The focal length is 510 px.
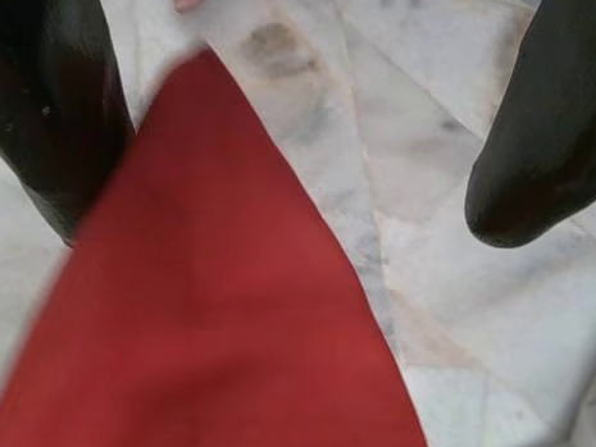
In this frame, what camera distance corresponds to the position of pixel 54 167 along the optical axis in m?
0.06

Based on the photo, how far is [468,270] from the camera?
728 millimetres

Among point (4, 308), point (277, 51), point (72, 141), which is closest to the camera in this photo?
point (72, 141)

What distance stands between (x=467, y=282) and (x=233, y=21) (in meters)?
0.52

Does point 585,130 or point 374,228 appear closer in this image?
point 585,130

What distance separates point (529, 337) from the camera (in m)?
0.72

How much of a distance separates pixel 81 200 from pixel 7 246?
0.71 meters

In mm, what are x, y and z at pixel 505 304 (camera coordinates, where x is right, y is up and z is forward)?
(291, -114, 724)

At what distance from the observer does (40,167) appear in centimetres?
6.3

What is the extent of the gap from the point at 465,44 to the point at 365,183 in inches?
11.68

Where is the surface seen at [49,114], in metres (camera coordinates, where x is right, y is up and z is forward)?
(-0.029, 0.013, 0.059)

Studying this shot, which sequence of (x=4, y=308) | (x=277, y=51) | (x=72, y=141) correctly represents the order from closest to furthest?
(x=72, y=141) → (x=4, y=308) → (x=277, y=51)

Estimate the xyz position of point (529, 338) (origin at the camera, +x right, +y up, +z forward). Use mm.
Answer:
(323, -161, 718)

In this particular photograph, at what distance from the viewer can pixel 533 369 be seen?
71.0 cm

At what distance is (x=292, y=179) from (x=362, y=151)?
0.69 meters

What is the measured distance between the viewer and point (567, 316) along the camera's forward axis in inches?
28.89

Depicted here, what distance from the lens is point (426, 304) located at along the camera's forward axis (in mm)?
708

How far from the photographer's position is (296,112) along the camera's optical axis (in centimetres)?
75.3

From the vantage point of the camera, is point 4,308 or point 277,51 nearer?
point 4,308

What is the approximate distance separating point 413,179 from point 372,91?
150 mm

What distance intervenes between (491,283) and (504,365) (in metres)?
0.11

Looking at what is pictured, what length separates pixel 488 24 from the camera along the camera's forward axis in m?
0.84
